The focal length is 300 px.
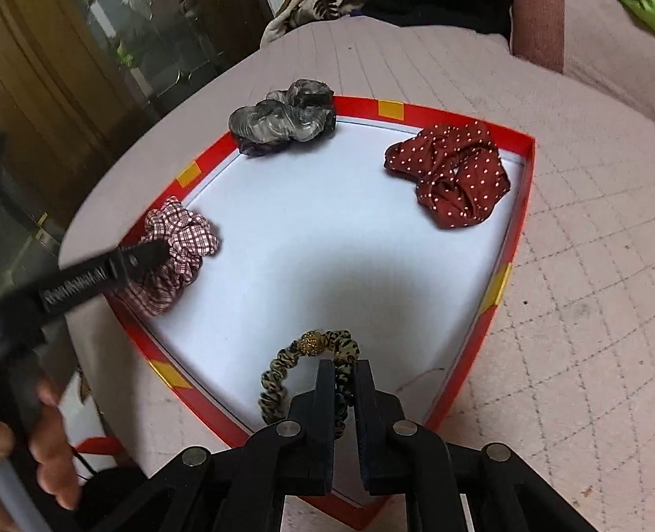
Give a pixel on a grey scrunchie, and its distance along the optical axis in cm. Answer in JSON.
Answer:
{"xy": [279, 119], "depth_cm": 22.4}

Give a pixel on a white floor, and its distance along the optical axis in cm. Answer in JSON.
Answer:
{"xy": [323, 245], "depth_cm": 18.7}

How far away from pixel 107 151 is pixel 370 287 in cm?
92.6

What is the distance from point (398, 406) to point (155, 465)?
172 millimetres

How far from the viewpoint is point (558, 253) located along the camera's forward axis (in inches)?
6.04

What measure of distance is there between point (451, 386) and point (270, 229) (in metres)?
0.151

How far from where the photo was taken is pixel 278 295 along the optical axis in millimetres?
174

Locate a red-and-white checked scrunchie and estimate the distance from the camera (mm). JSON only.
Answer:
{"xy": [179, 241], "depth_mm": 187}

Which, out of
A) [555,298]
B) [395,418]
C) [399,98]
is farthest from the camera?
[399,98]

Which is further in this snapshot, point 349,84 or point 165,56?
point 165,56

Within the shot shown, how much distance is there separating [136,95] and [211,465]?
3.312 ft

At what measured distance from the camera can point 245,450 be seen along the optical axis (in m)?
0.062

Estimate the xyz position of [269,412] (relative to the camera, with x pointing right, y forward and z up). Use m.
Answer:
(-0.029, 0.133, -0.070)

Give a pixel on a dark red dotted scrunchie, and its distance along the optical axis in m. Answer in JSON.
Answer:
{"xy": [451, 171], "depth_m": 0.162}

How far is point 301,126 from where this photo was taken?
227mm

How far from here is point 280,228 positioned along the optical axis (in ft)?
0.673

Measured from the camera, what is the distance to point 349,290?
166 mm

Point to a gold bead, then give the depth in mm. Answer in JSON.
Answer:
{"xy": [311, 343], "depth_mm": 147}

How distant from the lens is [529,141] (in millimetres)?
174

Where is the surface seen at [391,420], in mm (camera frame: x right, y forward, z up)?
(18, 77, -44)

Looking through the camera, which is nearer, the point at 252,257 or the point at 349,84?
the point at 252,257

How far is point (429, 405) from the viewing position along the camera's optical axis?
0.402 ft
